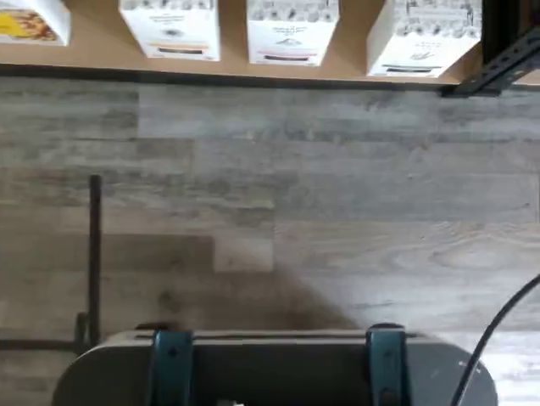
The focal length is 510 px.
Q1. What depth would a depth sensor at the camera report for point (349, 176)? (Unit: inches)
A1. approx. 36.5 in

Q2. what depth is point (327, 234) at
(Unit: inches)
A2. approx. 36.2 in

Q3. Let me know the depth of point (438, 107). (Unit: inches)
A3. approx. 37.1 in

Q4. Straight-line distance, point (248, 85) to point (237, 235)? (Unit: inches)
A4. approx. 10.7 in

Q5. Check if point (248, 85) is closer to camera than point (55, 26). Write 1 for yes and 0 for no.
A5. 0

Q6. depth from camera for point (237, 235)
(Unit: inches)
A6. approx. 36.0 in

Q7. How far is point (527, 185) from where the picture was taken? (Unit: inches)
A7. approx. 37.0 in

